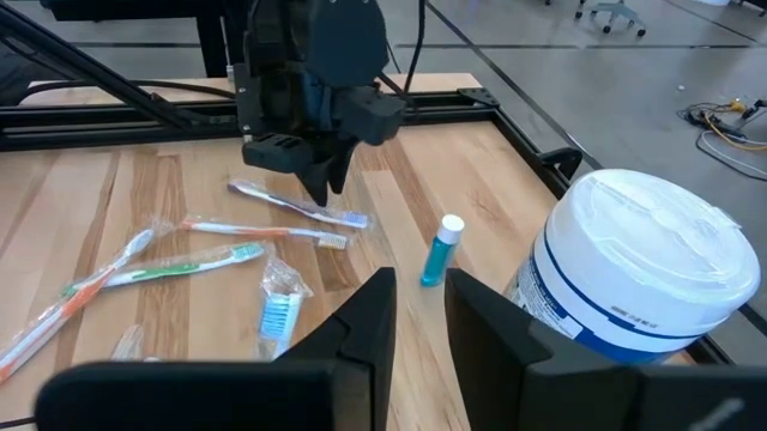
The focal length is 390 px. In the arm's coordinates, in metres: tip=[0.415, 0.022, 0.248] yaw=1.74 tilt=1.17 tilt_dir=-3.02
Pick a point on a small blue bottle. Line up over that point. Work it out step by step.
Small blue bottle: at (442, 249)
Spot straight below the gripper: below the picture
Error right in the picture ≈ 0.070 m
Error up in the picture ≈ 0.193 m
Picture right, in the arm's axes = (cos(yaw), sin(yaw)) = (cos(1.74), sin(1.74)) = (-0.168, 0.986)
Picture up, in the arm's axes = (-sin(yaw), cos(yaw)) = (-0.986, -0.168)
Move = error right × picture right + error up × picture up = 0.070 × (-0.168, 0.986) + 0.193 × (-0.986, -0.168) = (-0.202, 0.037) m
Goal = tip + move = (0.415, 0.022) + (-0.202, 0.037) = (0.213, 0.059) m
Distance to move = √((-0.202)² + 0.037²) = 0.205 m
Lined up before the move (within 0.02 m)? 0.205 ≥ 0.02, so no
